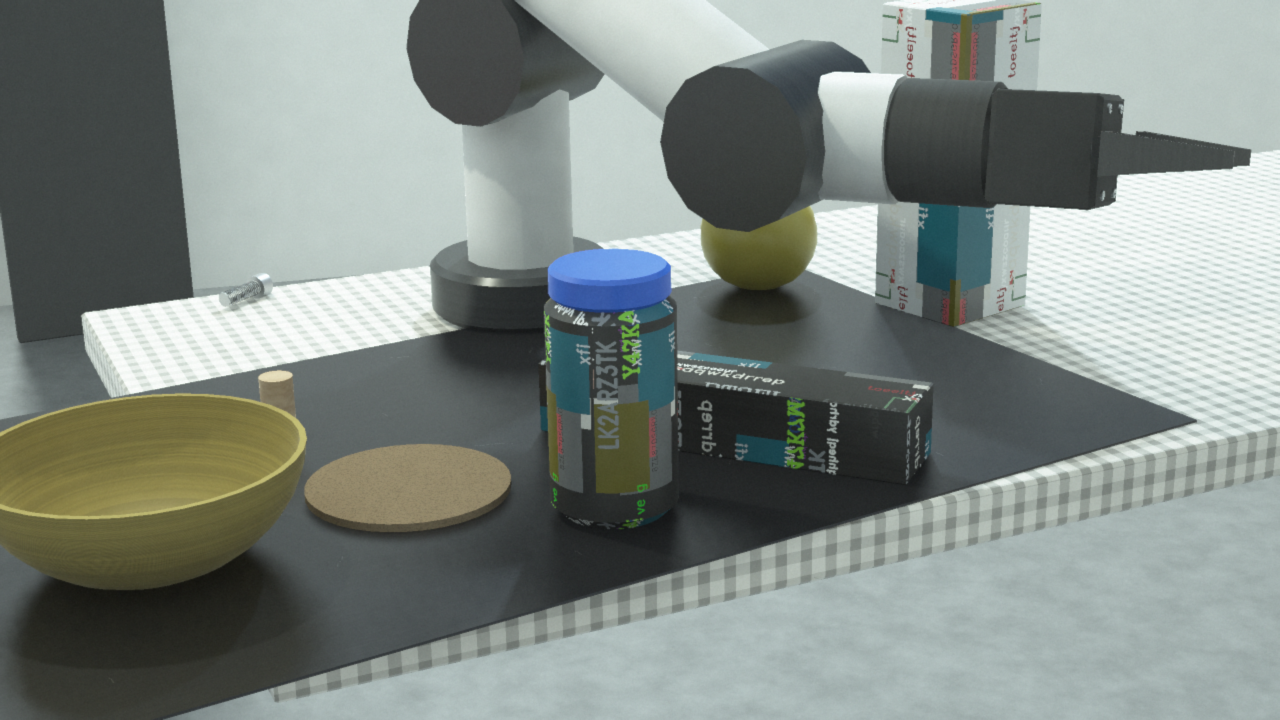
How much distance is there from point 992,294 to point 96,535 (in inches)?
23.83

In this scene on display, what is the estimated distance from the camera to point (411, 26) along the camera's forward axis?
1099mm

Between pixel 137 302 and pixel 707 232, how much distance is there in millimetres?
3032

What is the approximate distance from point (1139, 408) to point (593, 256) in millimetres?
333

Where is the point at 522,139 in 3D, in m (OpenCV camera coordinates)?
(-0.072, -0.135, 1.107)

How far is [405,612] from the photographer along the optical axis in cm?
76.8

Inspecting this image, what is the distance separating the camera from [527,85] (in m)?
1.073

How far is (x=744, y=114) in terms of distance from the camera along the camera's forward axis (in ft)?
3.098

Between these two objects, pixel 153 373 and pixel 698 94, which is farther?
pixel 153 373

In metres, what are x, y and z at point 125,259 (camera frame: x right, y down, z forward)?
(-1.121, -0.219, 3.950)

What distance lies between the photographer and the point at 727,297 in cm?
118.9

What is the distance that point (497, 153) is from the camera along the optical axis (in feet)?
3.644

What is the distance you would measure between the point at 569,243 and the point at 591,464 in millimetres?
346

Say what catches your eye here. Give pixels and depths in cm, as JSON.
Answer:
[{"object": "jar", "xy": [612, 387], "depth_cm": 81.6}, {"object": "coaster", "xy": [407, 488], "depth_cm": 88.5}]

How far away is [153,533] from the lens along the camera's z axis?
74.4cm

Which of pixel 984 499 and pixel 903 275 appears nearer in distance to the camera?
pixel 984 499

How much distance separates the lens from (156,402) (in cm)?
87.3

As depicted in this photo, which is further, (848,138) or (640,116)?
(640,116)
